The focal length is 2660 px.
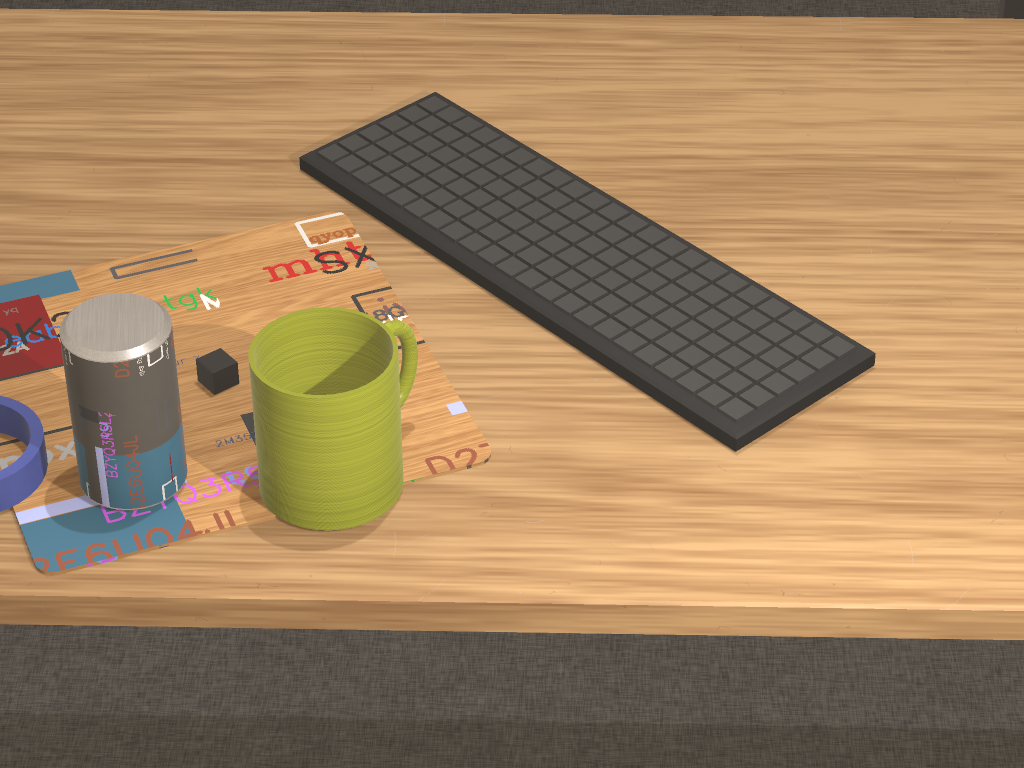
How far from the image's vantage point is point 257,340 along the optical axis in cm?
158.8

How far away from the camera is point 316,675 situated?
112.38 inches

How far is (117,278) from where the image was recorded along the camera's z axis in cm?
181.2

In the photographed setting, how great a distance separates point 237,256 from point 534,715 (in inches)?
42.86

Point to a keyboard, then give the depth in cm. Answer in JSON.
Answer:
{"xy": [591, 269], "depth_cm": 179.3}

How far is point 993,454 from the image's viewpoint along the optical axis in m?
1.664

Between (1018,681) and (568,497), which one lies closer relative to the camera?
(568,497)

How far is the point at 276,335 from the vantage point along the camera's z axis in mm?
1607

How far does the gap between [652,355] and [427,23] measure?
0.475m

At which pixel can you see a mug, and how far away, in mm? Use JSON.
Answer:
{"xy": [332, 435], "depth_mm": 1562}

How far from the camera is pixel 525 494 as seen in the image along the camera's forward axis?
64.43 inches

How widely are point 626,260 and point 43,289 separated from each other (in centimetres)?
39.5

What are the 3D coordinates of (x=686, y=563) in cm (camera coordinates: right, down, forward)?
(10.4, 10.7, 158.6)

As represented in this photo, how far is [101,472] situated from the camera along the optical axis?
1.602 m

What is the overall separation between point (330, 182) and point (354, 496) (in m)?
0.367

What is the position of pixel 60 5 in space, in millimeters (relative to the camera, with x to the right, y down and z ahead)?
(-673, -564, 3973)

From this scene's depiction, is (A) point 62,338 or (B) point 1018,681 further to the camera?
(B) point 1018,681

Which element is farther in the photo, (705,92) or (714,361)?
(705,92)

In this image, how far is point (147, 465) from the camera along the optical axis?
5.247ft
